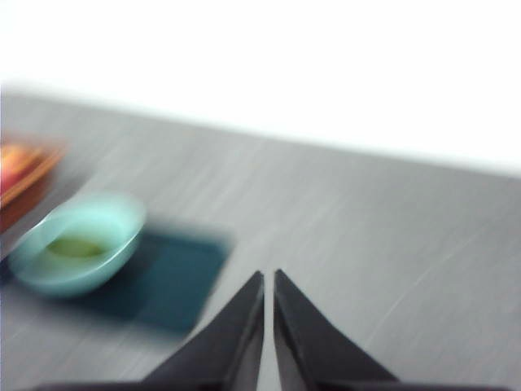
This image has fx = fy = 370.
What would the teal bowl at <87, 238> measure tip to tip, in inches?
7.6
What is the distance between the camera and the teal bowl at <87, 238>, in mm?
448
